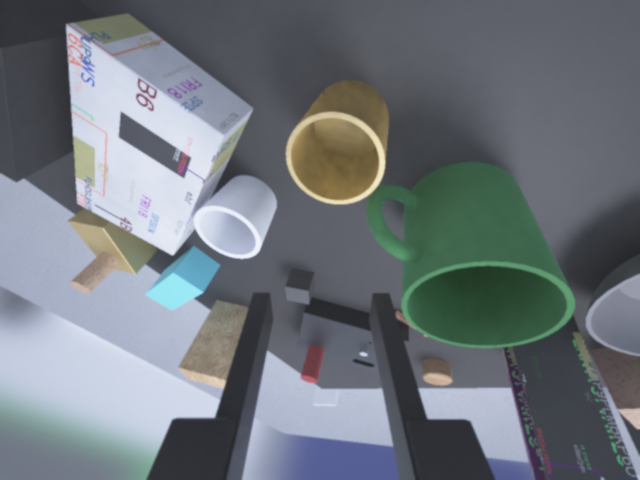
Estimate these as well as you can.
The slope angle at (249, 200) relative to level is 85 deg.
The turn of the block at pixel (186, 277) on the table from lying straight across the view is 43 deg.
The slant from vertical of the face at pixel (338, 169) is 1 deg.
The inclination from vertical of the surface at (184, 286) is 89 deg.
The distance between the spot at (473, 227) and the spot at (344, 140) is 10.3 cm.
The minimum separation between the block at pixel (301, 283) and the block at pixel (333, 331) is 2.5 cm.
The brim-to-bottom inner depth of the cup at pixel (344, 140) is 5.2 cm.
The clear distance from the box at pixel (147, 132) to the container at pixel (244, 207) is 0.5 cm.
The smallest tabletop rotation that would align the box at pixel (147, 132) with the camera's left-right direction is 56 deg.
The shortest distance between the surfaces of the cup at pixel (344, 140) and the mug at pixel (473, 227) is 0.7 cm.
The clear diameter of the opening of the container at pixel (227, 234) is 4.9 cm.
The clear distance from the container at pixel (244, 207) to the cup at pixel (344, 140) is 6.1 cm.
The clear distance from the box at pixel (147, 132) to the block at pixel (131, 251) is 2.9 cm.
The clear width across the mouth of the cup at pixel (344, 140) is 5.0 cm.
